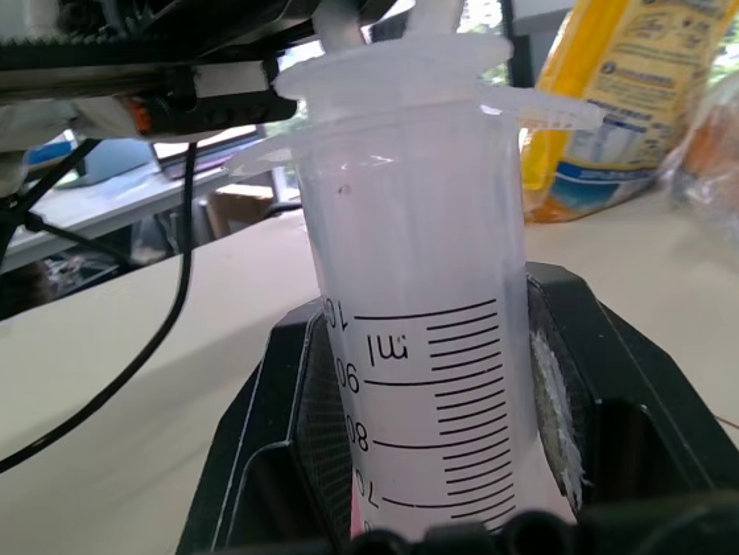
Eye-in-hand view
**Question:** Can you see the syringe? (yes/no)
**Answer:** Yes

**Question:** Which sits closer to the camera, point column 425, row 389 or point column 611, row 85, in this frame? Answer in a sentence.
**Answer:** Point column 425, row 389 is nearer.

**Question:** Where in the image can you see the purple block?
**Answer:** I can't tell, because I don't see any purple block.

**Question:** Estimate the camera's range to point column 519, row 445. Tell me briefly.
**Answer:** 8.3 cm.

